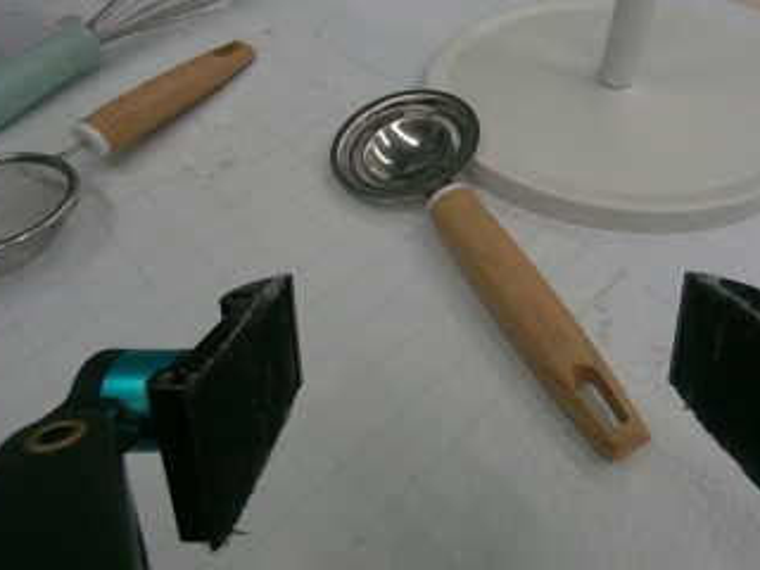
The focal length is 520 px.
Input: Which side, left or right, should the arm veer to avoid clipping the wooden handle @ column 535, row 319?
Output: left
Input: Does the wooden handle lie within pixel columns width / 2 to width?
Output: yes
